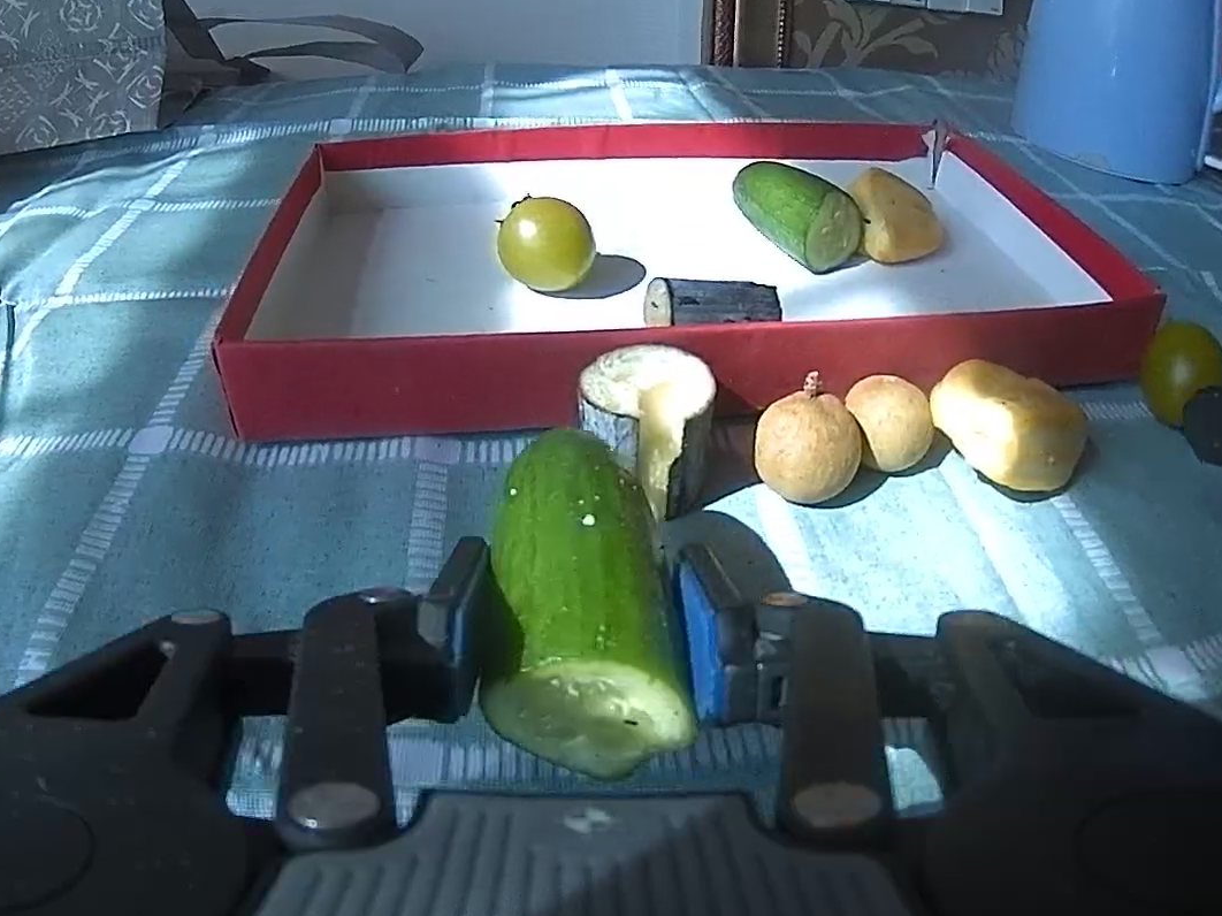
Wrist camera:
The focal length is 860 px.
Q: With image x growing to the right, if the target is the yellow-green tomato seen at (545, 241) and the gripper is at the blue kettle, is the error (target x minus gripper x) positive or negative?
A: negative
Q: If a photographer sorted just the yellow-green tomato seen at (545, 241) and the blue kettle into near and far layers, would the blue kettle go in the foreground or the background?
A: the background
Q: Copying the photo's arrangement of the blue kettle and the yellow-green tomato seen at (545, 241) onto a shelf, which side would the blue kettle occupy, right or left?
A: right
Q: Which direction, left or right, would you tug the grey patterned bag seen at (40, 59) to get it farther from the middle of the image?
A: left
